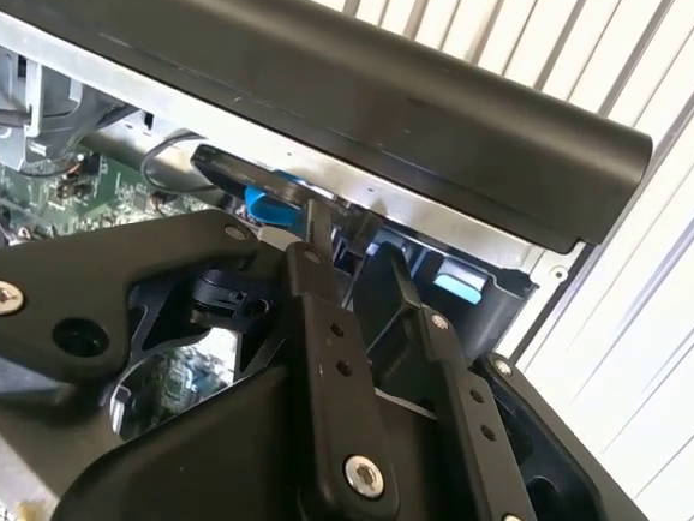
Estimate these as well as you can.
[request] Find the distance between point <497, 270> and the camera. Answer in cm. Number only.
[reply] 16.2
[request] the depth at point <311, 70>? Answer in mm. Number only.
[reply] 138
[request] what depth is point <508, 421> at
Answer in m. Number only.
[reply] 0.105
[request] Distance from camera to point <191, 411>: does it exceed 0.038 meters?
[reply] Yes
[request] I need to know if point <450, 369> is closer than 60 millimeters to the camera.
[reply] No
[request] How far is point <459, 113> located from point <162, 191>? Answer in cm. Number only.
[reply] 26.4
